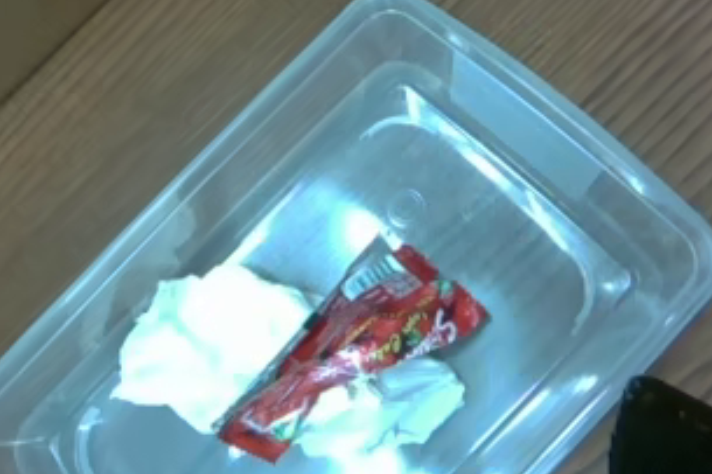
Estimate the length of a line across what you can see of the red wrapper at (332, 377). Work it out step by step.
Actual size ≈ 12.2 cm
Endpoints: (256, 454), (436, 274)
Apparent size = √((436 - 256)² + (454 - 274)²) = 255 px
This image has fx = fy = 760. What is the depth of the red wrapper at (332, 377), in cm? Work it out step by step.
Depth = focal length × actual size / apparent size = 760 × 12.2 / 255 = 36.4 cm
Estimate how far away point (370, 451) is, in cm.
36.0
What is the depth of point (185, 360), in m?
0.39
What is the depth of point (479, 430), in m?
0.38
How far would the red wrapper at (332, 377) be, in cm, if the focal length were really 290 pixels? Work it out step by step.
Depth = focal length × actual size / apparent size = 290 × 12.2 / 255 = 13.9 cm
